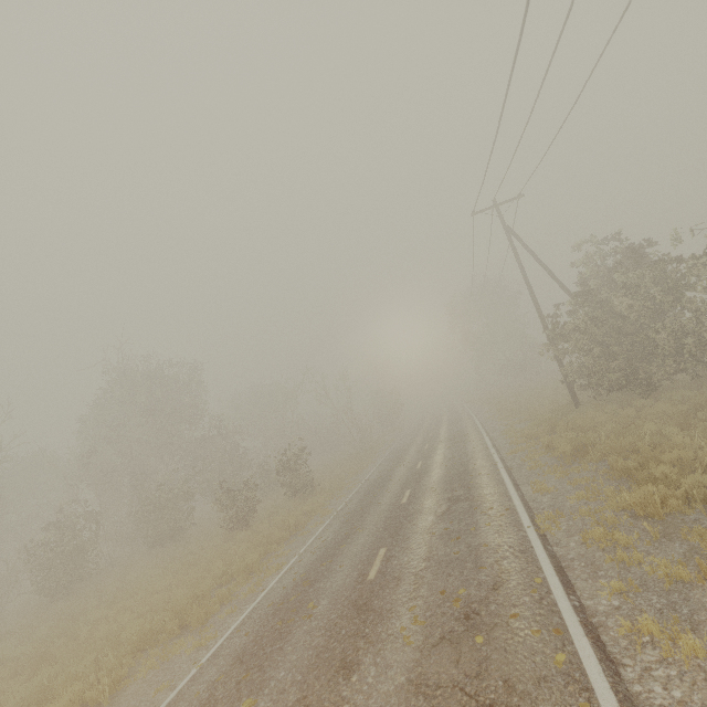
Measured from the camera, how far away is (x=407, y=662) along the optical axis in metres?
5.10

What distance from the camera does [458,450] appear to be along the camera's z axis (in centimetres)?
1831

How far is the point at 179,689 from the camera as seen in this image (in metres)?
6.79

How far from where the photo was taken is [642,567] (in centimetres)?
559

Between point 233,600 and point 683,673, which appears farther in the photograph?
point 233,600

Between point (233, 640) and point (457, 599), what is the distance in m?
5.22

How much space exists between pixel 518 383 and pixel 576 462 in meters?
34.0

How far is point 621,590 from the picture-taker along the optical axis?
17.3 feet

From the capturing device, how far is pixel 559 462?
1166 cm

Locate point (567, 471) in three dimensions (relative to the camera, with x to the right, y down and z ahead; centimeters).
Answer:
(634, 349, 1049)

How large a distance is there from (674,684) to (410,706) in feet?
9.48

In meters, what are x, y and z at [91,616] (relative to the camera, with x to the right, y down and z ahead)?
(-9.98, 10.02, 13.45)

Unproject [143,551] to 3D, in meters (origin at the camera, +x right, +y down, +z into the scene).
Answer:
(-14.49, 13.66, 24.34)

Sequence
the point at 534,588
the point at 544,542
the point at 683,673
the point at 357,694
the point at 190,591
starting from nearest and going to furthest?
the point at 683,673, the point at 357,694, the point at 534,588, the point at 544,542, the point at 190,591

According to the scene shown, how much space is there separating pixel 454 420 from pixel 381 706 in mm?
28410

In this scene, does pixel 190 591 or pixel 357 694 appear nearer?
pixel 357 694

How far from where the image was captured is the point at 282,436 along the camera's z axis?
109 feet

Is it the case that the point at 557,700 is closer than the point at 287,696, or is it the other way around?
the point at 557,700

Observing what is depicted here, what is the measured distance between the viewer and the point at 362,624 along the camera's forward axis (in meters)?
6.38

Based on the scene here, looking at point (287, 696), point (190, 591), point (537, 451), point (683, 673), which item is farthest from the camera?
point (537, 451)

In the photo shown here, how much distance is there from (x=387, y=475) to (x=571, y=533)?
480 inches

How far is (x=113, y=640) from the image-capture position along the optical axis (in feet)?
33.3

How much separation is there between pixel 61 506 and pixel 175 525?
6335 mm
